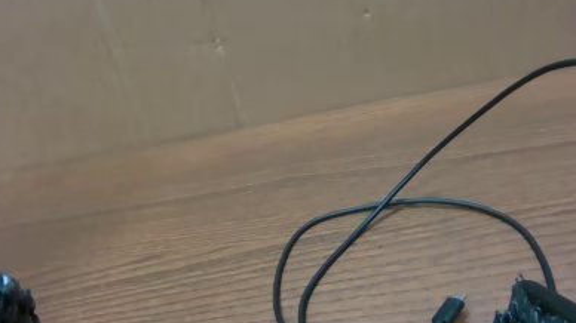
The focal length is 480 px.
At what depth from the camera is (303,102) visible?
640 mm

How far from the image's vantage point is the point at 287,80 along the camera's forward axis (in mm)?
629

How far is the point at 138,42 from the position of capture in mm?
628

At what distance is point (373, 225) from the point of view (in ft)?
1.343

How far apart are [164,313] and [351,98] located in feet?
1.199

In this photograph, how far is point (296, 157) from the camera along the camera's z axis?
1.799ft

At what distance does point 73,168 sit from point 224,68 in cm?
27.2

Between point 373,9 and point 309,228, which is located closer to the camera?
point 309,228

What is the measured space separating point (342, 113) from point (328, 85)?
0.136ft

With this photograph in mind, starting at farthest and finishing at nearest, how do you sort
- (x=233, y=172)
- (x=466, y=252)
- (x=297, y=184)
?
(x=233, y=172)
(x=297, y=184)
(x=466, y=252)

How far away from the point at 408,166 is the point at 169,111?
35.2cm

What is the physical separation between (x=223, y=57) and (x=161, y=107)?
0.120 meters

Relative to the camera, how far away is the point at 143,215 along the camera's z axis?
52.3 cm

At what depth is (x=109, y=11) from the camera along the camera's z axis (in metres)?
0.612

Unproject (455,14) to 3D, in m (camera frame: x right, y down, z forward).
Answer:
(0.198, -0.176, 0.566)

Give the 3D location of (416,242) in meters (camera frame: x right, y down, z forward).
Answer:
(0.099, 0.062, 0.380)

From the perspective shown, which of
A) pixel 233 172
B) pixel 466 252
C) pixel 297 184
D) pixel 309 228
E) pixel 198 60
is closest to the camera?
pixel 466 252

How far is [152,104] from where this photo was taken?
26.27 inches

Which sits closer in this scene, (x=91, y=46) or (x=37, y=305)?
(x=37, y=305)

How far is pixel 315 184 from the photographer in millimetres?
488

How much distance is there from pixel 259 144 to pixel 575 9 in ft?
1.317

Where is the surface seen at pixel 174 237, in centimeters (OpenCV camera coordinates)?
(-11.0, 7.3, 47.0)

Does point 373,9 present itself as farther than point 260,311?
Yes
